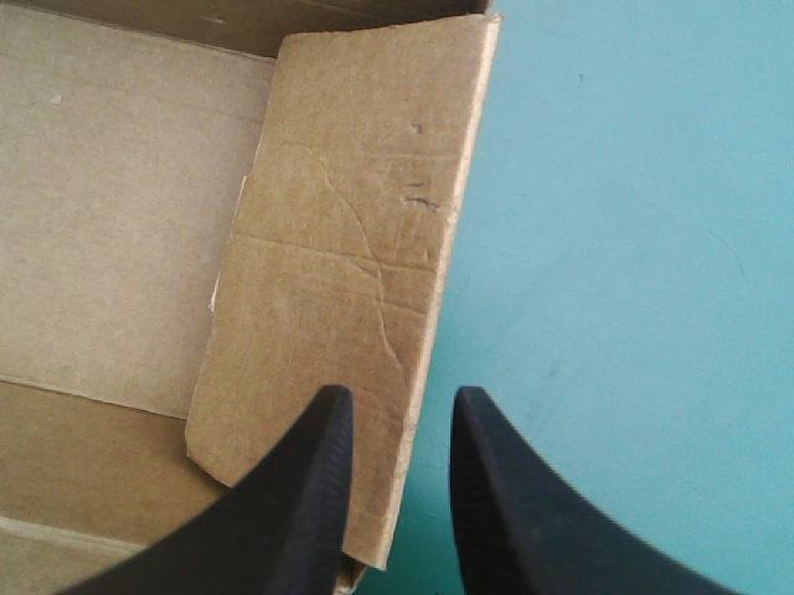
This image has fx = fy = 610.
Input: my fingertips and the box located at (150, 176), less than 100 millimetres apart?
Output: no
